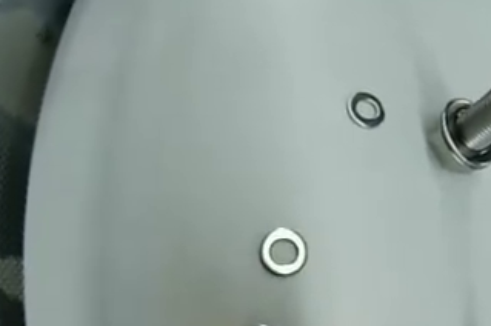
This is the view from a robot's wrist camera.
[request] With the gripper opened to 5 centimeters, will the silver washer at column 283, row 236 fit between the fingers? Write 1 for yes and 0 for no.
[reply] 1
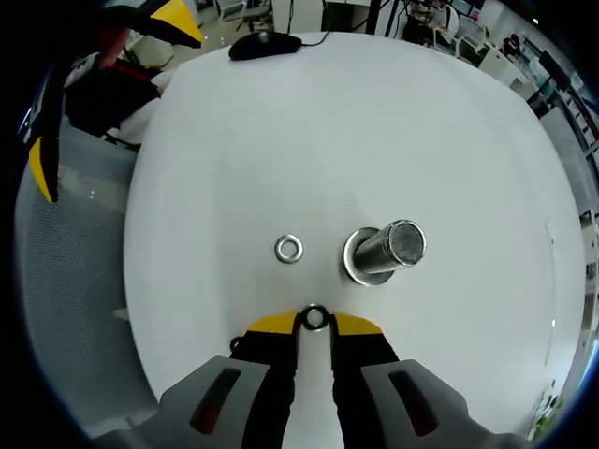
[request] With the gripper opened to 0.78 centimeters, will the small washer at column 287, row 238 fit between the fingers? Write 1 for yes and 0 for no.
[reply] 0
